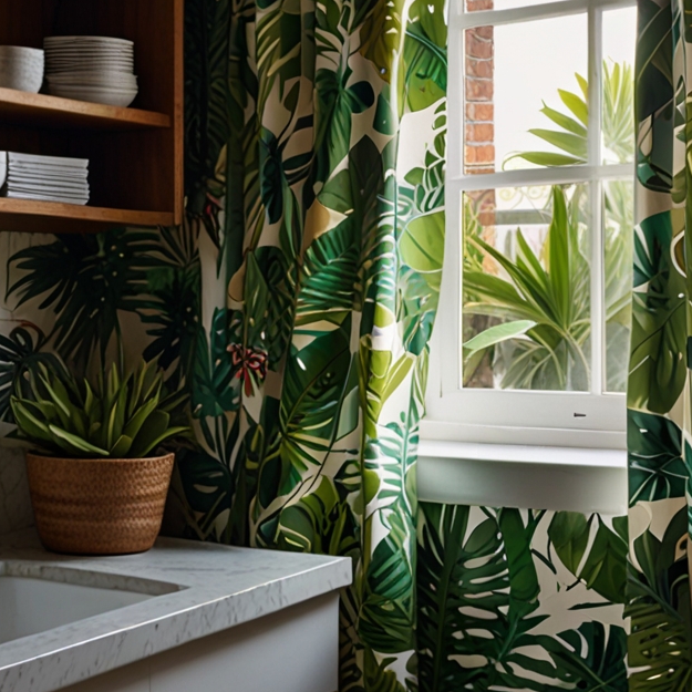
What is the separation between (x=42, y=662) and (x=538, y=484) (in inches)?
35.0

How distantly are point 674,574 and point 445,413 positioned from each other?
59 cm

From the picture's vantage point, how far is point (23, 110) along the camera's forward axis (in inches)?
73.1

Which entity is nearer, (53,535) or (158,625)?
(158,625)

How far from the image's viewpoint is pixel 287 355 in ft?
6.73

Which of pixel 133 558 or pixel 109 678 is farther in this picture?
pixel 133 558

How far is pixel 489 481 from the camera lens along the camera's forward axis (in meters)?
1.95

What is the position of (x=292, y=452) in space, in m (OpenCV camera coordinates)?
(-0.09, 0.19, 2.03)

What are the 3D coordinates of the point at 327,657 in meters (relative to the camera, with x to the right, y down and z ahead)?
(-0.03, 0.51, 1.87)

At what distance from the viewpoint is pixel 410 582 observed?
197 centimetres

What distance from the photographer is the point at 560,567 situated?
1920mm

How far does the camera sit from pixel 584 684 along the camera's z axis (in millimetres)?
1907

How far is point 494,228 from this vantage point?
214cm

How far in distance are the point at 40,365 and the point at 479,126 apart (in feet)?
3.14

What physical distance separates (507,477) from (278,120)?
766 millimetres

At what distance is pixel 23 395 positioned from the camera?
2180 millimetres

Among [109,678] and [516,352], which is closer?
[109,678]

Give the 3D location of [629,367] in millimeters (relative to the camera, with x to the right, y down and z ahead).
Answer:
(444, 33, 1761)

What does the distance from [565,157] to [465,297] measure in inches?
12.8

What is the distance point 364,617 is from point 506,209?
790mm

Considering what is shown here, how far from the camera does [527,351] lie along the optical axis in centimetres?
210
